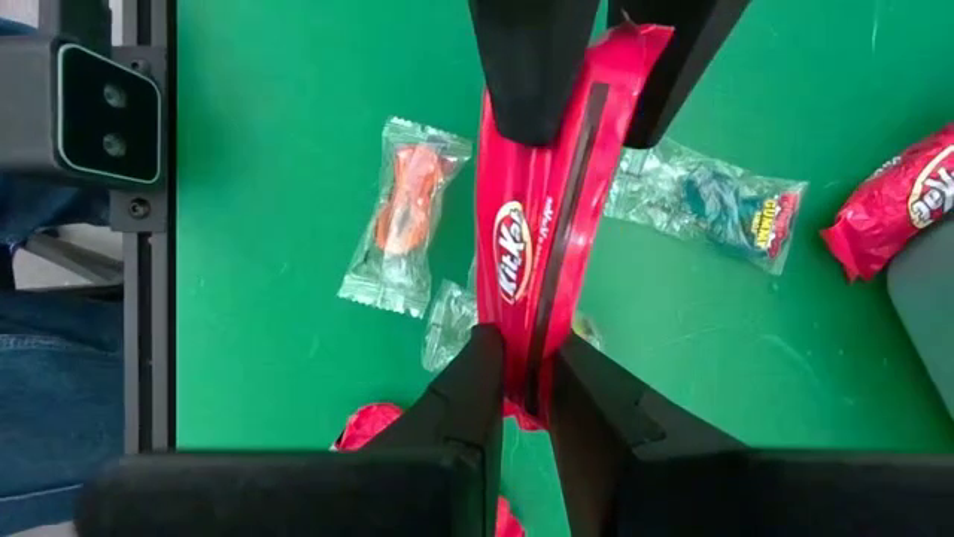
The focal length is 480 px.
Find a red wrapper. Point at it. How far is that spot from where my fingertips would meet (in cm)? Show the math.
Where the fingertips would meet: at (522, 349), depth ≈ 10.9 cm
Red wrapper: at (902, 200), depth ≈ 17.8 cm
Ahead = object depth - fingertip depth = 17.8 - 10.9 = 6.9 cm
Right of the fingertips ≈ 14.9 cm
Down from the fingertips ≈ -4.4 cm
Distance = √(ahead² + right² + down²) = √(6.9² + 14.9² + (-4.4)²) = 17.0 cm
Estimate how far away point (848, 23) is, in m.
0.197
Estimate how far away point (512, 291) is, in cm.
9.5
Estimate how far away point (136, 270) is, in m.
0.210
